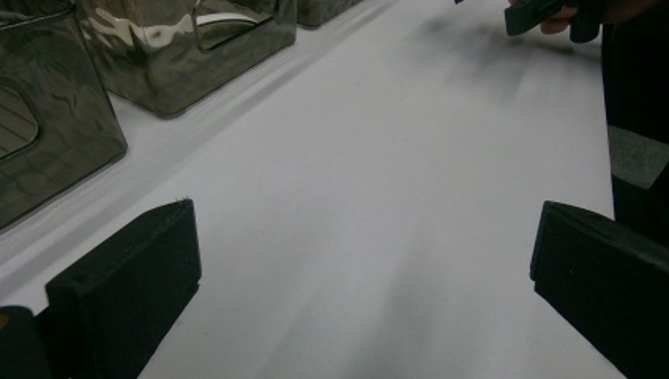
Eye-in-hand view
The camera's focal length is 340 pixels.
What is the true 3D distance from point (152, 341) to point (226, 294), in metres? Just the number. -> 0.072
For point (239, 168) and point (281, 51), which is farther from the camera? -> point (281, 51)
What's the range from the camera to point (546, 285), in metres? Just the number. -> 0.079
Give me the range from the camera to point (152, 341). Report lengths in metres. Just the number. -> 0.073
Let me know the depth of point (316, 196). Report lengths in metres. Just the number. -> 0.185
Could you estimate how far point (226, 294) is from the camera, in metres? Just the number. -> 0.143
